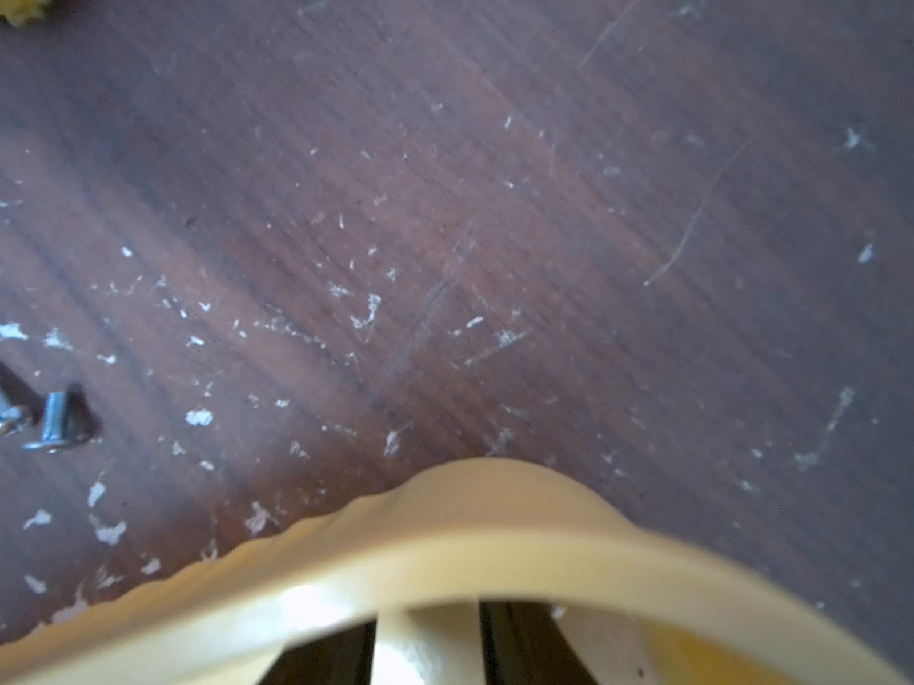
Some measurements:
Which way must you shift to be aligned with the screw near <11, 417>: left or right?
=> The lateral correction needed for the screw near <11, 417> is to the left.
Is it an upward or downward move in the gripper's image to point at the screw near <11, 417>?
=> The gripper, to aim squarely at the screw near <11, 417>, must move in the image up.
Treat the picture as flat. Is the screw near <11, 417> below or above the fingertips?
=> In the picture, the screw near <11, 417> is above the fingertips.
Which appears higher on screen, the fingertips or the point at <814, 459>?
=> The point at <814, 459> is higher in the frame.
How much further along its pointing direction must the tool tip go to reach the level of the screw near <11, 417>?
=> Moving straight along its axis, the tool tip reaches the level of the screw near <11, 417> after 3 centimeters.
